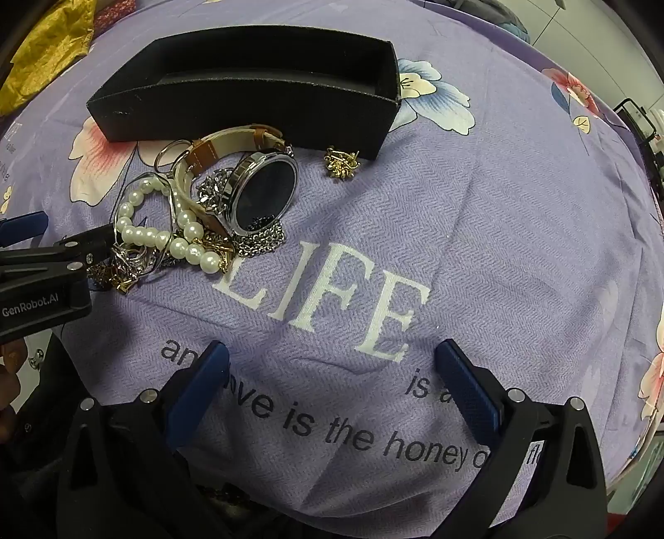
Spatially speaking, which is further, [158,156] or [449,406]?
[158,156]

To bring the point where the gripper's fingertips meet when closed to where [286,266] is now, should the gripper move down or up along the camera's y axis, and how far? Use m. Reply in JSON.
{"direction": "up", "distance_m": 0.038}

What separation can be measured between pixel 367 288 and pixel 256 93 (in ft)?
0.352

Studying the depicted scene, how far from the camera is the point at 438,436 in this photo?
0.309ft

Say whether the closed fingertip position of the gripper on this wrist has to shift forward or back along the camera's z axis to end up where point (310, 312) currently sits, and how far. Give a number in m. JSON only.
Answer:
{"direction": "back", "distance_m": 0.028}

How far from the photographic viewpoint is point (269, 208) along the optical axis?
112 millimetres

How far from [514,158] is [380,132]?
0.126 metres

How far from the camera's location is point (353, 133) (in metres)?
0.120

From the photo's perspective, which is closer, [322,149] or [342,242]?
[342,242]

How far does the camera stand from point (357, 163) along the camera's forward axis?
128 millimetres

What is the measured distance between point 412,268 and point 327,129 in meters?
0.083

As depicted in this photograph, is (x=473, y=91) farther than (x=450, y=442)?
Yes

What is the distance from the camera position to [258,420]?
9.1 cm

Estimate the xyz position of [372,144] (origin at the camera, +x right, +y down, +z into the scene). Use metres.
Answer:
(0.022, -0.067, 0.126)

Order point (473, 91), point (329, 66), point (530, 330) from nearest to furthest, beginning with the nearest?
point (530, 330), point (329, 66), point (473, 91)

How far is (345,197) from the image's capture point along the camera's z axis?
124 mm

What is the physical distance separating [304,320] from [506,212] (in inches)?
5.38

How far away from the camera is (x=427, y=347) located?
0.352ft

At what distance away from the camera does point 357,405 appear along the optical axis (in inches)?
3.87

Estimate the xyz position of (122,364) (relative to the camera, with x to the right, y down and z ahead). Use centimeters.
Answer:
(-10.7, 4.9, 9.2)

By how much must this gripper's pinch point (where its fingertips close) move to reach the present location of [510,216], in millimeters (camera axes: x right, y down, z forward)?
(112, -69, 1)

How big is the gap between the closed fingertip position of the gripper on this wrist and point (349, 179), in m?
0.085

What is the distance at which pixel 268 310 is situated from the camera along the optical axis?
0.109 meters

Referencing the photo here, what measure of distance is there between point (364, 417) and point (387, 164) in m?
0.128

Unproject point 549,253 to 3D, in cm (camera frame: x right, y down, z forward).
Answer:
(14.6, -1.0, 12.4)

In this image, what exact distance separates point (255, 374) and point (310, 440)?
0.122 ft

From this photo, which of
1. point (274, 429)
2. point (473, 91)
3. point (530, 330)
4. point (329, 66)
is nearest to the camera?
point (274, 429)
